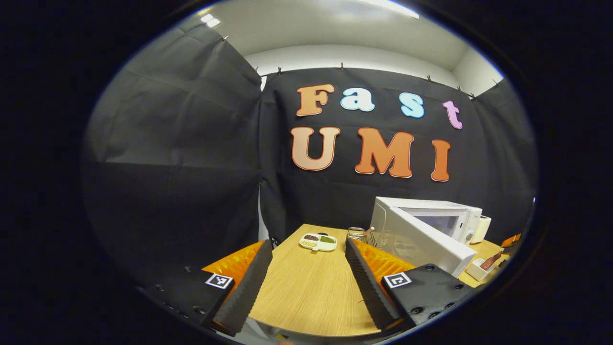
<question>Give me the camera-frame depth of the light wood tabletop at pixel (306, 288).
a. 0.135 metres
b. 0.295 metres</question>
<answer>b.</answer>
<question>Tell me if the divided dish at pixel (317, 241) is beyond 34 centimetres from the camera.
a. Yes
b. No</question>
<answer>a.</answer>
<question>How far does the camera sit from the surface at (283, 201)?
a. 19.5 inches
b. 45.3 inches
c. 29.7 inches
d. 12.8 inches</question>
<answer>b.</answer>
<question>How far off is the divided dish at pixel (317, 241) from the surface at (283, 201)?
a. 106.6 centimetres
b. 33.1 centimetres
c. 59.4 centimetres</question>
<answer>c.</answer>
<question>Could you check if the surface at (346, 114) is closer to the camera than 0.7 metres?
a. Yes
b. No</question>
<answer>b.</answer>
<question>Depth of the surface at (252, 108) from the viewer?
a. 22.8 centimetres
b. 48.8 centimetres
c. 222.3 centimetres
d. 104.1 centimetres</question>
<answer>d.</answer>
